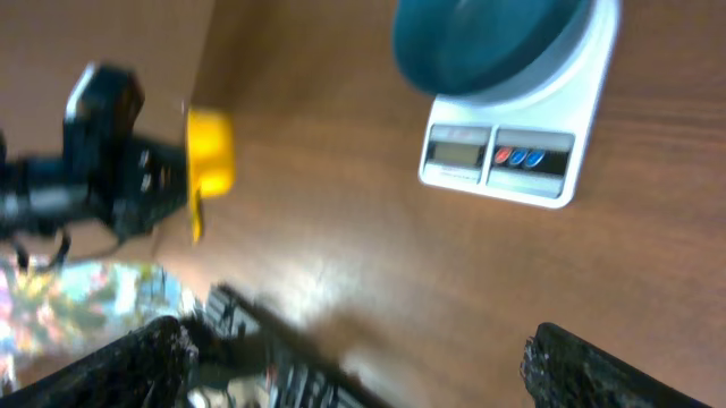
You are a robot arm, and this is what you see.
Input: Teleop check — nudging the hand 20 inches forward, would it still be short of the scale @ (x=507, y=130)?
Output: No.
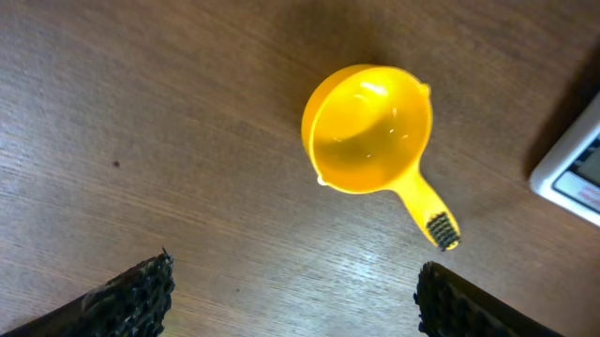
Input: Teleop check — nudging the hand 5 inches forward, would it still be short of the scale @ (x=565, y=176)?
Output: No.
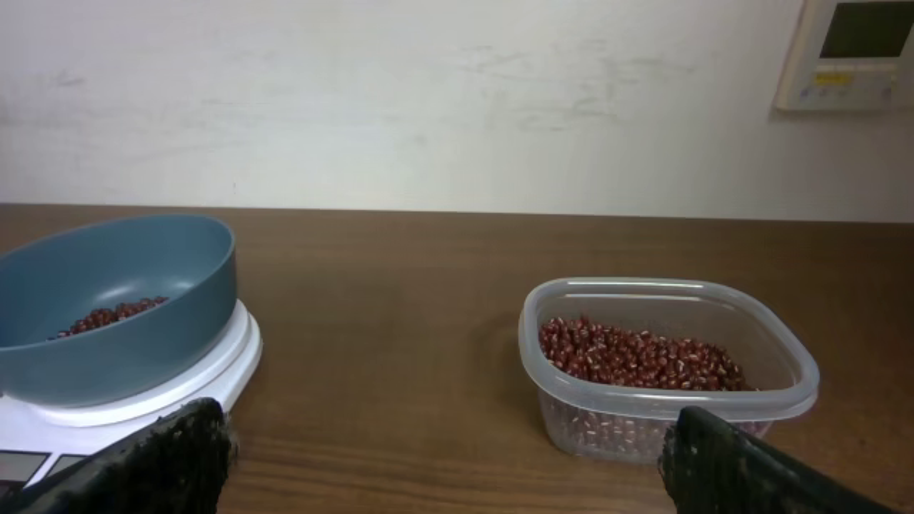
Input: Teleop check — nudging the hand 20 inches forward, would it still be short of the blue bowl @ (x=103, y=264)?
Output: No.
